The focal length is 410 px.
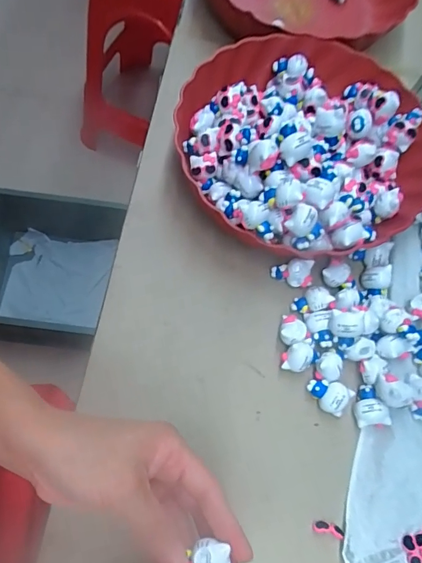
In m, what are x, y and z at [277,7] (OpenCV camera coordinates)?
(0.070, -0.313, 0.564)

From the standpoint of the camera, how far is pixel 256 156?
36.8cm

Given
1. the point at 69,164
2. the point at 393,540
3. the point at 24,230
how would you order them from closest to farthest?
1. the point at 393,540
2. the point at 24,230
3. the point at 69,164

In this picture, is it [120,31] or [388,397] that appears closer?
[388,397]

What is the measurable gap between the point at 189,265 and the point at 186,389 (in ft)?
0.397

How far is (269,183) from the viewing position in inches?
14.79

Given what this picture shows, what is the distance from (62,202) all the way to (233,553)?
1018mm

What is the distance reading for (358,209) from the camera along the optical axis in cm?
40.7

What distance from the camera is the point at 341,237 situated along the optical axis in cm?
38.5

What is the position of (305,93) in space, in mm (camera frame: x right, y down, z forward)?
(86, -174, 452)

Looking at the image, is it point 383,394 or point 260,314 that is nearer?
point 383,394

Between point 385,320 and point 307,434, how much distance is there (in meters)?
0.117

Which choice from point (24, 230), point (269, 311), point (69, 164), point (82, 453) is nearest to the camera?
point (82, 453)

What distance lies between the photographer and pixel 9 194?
105.0 centimetres

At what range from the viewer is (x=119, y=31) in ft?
4.244

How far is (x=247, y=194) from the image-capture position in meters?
0.389

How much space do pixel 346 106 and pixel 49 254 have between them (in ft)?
2.877

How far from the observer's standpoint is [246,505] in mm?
312

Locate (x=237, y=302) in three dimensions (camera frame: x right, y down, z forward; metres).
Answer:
(0.022, 0.023, 0.388)

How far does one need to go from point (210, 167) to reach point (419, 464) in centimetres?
31.2

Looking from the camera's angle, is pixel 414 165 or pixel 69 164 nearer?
pixel 414 165

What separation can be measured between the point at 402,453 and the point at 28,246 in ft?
3.509

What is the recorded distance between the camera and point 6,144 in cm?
148.3
